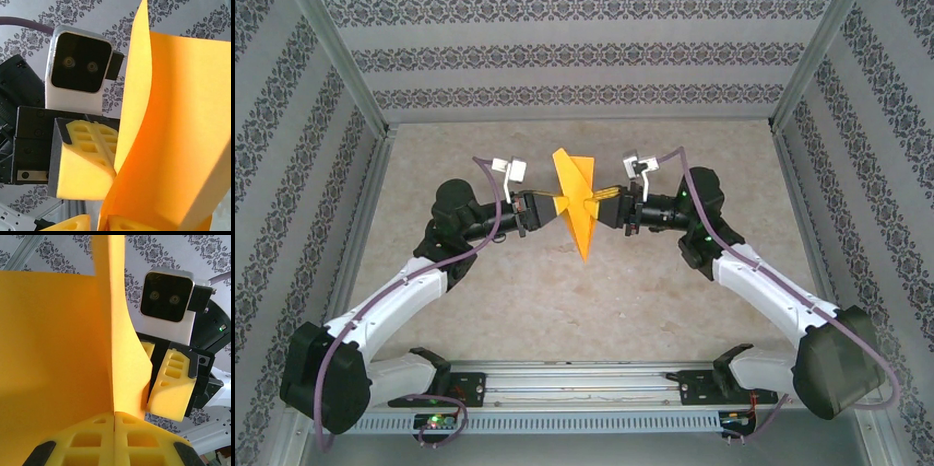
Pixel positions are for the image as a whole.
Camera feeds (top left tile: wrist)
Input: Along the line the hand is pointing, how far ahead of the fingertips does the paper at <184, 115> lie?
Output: 1.5 cm.
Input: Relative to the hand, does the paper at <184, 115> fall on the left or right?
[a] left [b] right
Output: b
